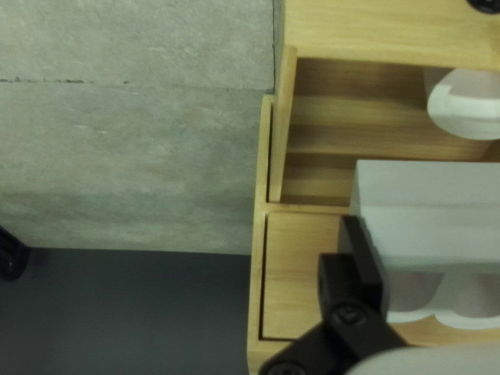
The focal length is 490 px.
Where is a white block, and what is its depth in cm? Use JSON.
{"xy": [462, 218], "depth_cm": 15.5}
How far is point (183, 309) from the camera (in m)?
0.59
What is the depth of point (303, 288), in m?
0.26
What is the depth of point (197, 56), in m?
0.28
